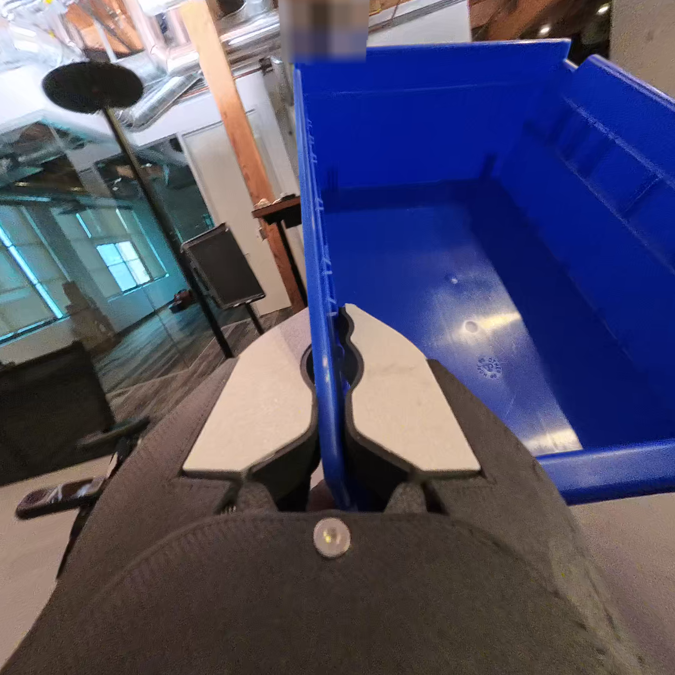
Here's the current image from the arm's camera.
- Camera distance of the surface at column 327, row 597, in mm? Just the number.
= 43
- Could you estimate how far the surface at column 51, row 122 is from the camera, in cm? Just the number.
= 241.8
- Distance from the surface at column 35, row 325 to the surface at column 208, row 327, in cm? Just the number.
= 281.5
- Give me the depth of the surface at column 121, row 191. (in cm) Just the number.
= 463.7
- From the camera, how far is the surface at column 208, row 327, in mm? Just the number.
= 4649
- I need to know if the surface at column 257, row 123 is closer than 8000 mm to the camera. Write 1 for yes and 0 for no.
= 1
